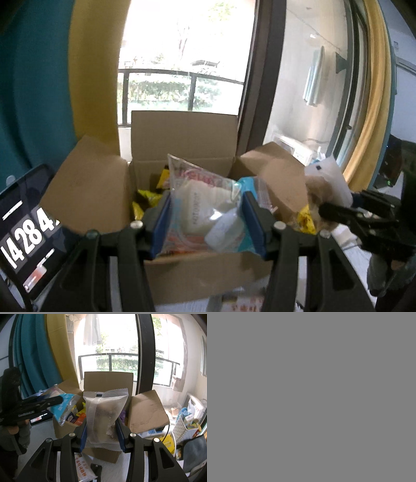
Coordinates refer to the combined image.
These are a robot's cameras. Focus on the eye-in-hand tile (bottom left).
Q: Camera-to-frosted white snack pouch at (103, 416) range? A rough figure will do. Reply in plain English.
A: The camera is 10 centimetres from the frosted white snack pouch at (103, 416).
Q: farther from camera: point (90, 388) or point (149, 403)? Reply in plain English.
A: Point (90, 388) is more distant.
Q: What depth would a depth sensor at the camera report for point (145, 349)? A rough figure will do. Reply in plain English.
A: Roughly 25 centimetres.
Q: Tell me the distance from the camera to point (90, 368). A rough figure will do. Reply in plain English.
A: The depth is 179 centimetres.
Q: Find the distance between point (107, 450) and the camera. A rough figure will do. Reply in plain English.
A: Maybe 20 centimetres.
